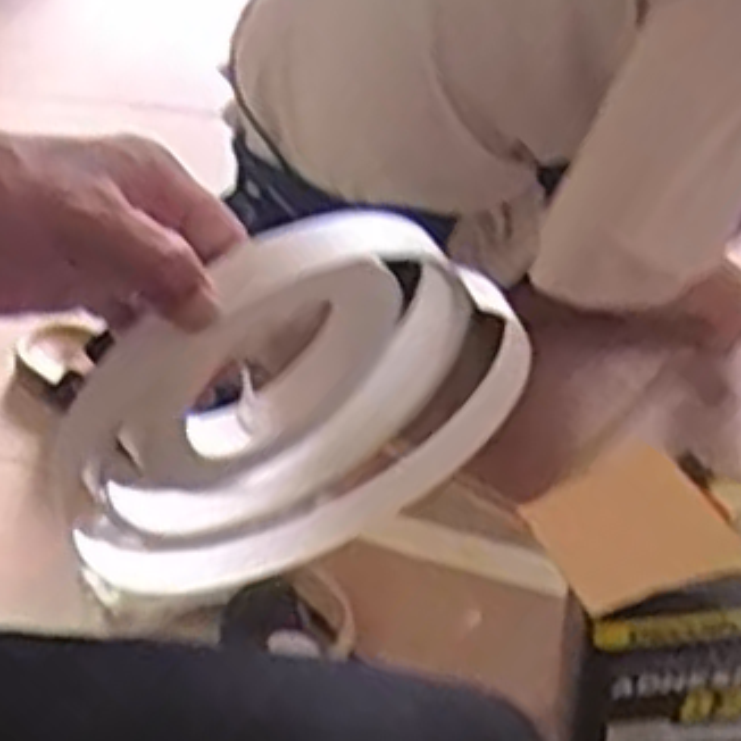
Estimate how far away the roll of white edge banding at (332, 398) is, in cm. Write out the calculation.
Edges: (71, 536), (497, 287)
Actual size ≈ 22.1 cm
Size in pixels = √((497 - 71)² + (536 - 287)²) = 493 px
Focal length ≈ 1380 px
Distance = focal length × actual size / size in pixels = 1380 × 22.1 / 493 = 61.9 cm
